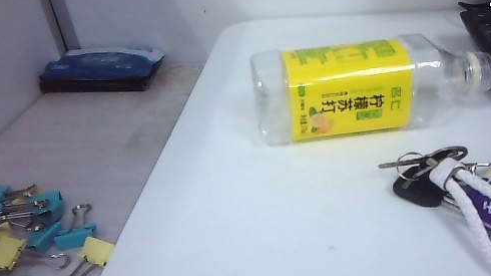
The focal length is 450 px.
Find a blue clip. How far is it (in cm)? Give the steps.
Pixel: (41, 239)
Endpoints: (33, 247), (58, 222)
Apparent size = √((58 - 33)² + (247 - 222)²) = 35 px
True size ≈ 2.7 cm
Depth = focal length × true size / apparent size = 450 × 2.7 / 35 = 34.7 cm
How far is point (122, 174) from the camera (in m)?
0.408
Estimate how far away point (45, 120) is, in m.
0.503
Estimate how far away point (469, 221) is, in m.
0.233
